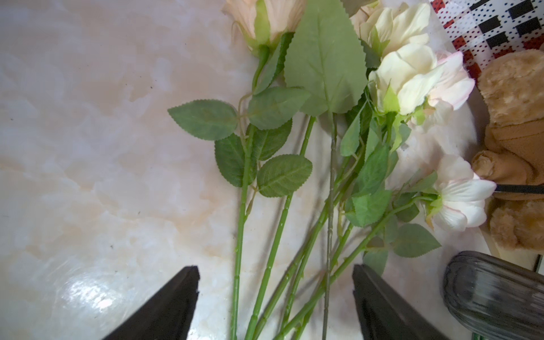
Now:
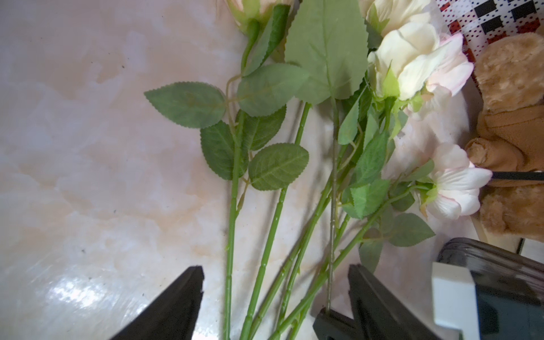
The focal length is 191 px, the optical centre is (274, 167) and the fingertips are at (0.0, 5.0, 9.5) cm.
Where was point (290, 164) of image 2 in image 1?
[294, 173]
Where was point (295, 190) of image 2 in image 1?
[300, 198]
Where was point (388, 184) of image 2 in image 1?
[391, 195]
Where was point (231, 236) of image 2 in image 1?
[240, 239]
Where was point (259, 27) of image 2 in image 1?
[268, 52]
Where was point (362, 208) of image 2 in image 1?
[363, 217]
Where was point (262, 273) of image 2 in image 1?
[267, 276]
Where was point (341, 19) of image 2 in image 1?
[338, 40]
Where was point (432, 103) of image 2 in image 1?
[435, 117]
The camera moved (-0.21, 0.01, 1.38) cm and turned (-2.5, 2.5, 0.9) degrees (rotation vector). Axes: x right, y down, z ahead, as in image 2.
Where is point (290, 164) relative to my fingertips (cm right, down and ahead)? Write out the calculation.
Match in image 1: (294, 173)
Lens distortion: small
Corrected for the turn = (294, 173) rotated by (2.5, -2.5, -0.9) degrees = (286, 164)
Disparity in x = 286 - 290 = -4 px, too small to triangulate
Depth by eye ≈ 14.4 cm
Right of the camera = (x - centre x) × depth / focal length = (290 - 274) × 14.4 / 191 = 1.2 cm
Down from the camera = (y - centre y) × depth / focal length = (164 - 167) × 14.4 / 191 = -0.2 cm
Offset = (right, down, depth) - fingertips = (1.2, -0.2, 14.4) - (0.0, 5.0, 9.5) = (1.2, -5.2, 4.9) cm
Between the fingers? no
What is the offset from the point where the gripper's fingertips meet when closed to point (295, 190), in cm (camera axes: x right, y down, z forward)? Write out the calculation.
Match in image 1: (300, 198)
Lens distortion: small
Corrected for the turn = (300, 198) rotated by (2.5, -2.5, -0.9) degrees = (292, 189)
Disparity in x = 292 - 295 = -3 px, too small to triangulate
Depth by eye ≈ 18.6 cm
Right of the camera = (x - centre x) × depth / focal length = (295 - 274) × 18.6 / 191 = 2.0 cm
Down from the camera = (y - centre y) × depth / focal length = (190 - 167) × 18.6 / 191 = 2.2 cm
Offset = (right, down, depth) - fingertips = (2.0, 2.2, 18.6) - (0.0, 5.0, 9.5) = (2.0, -2.8, 9.1) cm
Between the fingers? no
